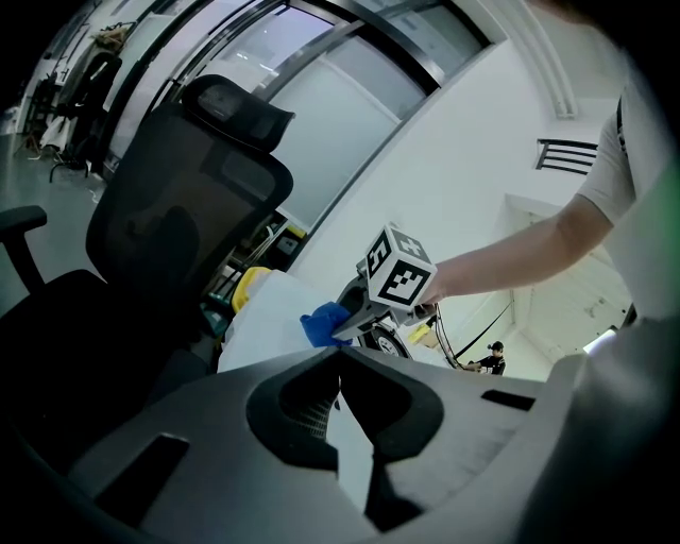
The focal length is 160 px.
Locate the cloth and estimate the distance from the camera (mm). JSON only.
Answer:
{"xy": [323, 325], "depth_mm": 261}

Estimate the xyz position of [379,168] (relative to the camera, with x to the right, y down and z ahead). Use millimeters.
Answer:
(257, -634, 881)

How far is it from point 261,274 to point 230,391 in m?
0.74

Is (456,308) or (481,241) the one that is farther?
(456,308)

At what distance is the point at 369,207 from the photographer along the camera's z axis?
985mm

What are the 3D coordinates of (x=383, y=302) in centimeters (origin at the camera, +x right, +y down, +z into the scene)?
(5.5, 3.9, 18.9)

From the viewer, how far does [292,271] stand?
3.676 ft

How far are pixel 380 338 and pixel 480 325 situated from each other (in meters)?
3.65

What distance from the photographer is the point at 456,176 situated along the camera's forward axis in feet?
3.20

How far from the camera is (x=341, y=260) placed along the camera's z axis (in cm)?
111.2

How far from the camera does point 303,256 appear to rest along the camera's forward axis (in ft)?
3.56

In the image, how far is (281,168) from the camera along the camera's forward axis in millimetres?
350

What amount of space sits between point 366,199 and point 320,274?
0.59m

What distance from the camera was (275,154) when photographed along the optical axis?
1029 mm

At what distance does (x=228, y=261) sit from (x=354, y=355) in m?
1.50

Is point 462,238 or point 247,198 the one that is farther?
point 462,238

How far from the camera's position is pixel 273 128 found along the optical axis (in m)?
0.29

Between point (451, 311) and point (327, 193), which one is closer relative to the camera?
point (327, 193)
